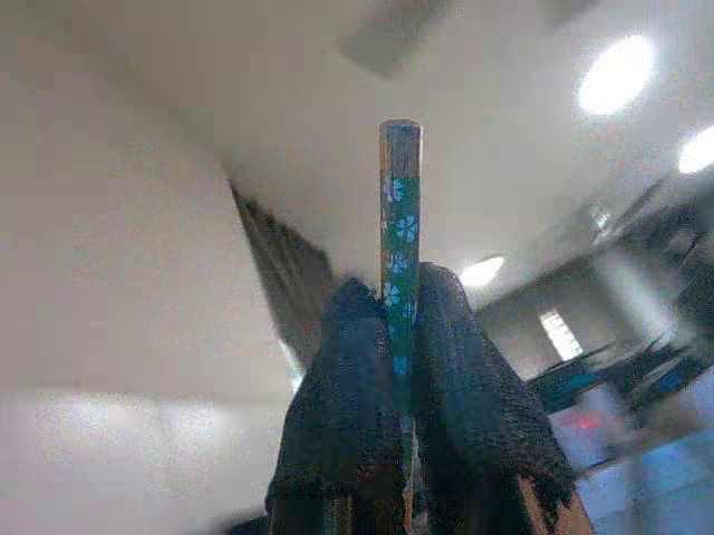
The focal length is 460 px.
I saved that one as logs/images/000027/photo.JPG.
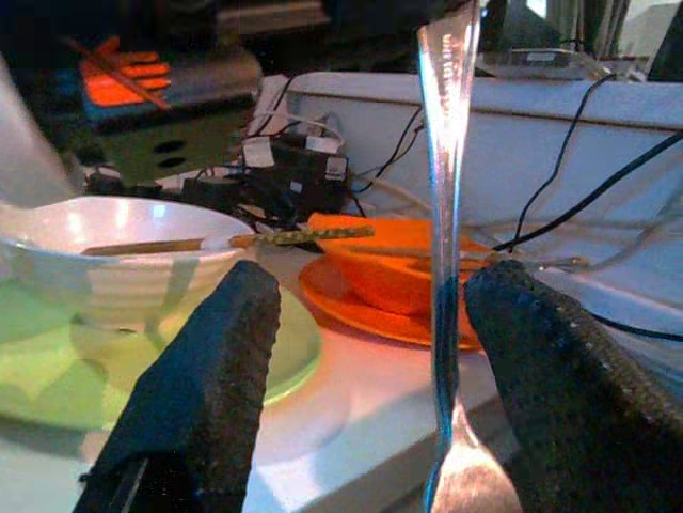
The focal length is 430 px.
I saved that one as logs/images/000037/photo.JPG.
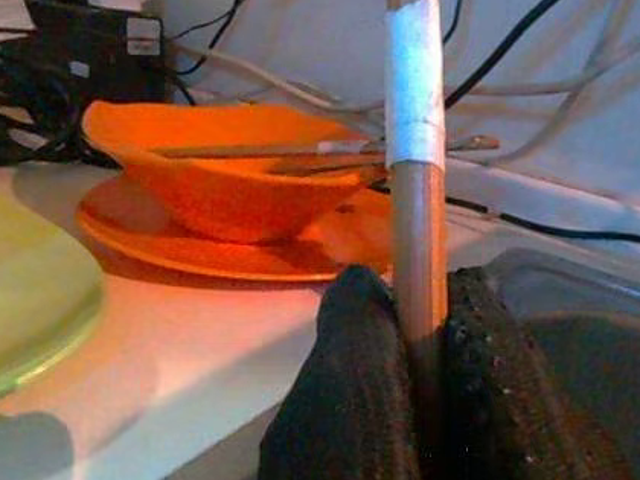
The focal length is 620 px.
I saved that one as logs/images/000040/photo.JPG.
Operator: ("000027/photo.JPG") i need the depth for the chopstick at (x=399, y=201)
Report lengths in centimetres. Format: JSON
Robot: {"result_cm": 7.9}
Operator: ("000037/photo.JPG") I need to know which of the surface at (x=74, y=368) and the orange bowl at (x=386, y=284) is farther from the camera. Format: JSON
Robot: {"result": "orange bowl at (x=386, y=284)"}
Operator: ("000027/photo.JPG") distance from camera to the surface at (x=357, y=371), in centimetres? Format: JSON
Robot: {"result_cm": 6.8}
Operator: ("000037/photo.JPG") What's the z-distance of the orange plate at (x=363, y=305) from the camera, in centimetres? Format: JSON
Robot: {"result_cm": 37.7}
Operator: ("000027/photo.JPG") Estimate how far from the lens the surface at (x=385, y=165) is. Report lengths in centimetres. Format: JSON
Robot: {"result_cm": 8.1}
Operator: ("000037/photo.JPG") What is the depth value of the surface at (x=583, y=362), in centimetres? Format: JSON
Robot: {"result_cm": 6.5}
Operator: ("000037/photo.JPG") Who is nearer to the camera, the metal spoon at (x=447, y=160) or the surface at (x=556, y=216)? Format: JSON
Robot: {"result": "metal spoon at (x=447, y=160)"}
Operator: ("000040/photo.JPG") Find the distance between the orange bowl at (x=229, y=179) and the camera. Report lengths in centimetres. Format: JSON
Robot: {"result_cm": 30.0}
